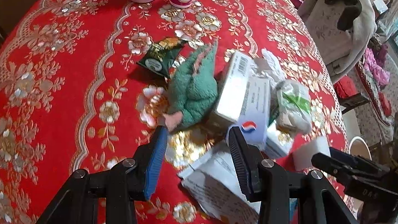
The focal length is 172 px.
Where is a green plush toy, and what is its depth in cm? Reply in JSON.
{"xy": [196, 89], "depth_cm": 18.3}
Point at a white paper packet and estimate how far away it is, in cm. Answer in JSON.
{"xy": [219, 184], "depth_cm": 16.0}
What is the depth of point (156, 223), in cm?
14.7
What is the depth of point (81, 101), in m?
0.192
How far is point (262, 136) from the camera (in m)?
0.178
